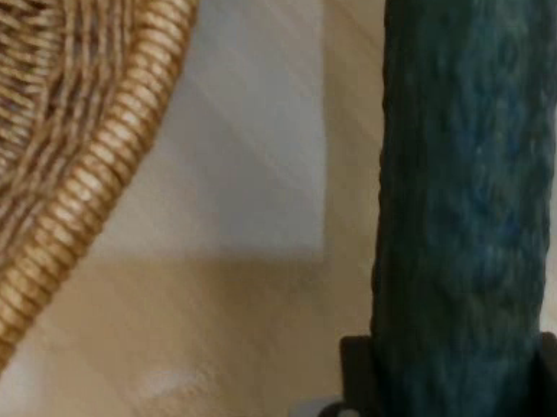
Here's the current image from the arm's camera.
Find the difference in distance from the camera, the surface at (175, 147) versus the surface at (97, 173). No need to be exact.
The gap is 0.08 metres.
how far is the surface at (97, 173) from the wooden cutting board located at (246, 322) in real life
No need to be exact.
It comes to 0.08 metres.
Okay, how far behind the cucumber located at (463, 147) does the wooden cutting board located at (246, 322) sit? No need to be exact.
The gap is 0.07 metres.
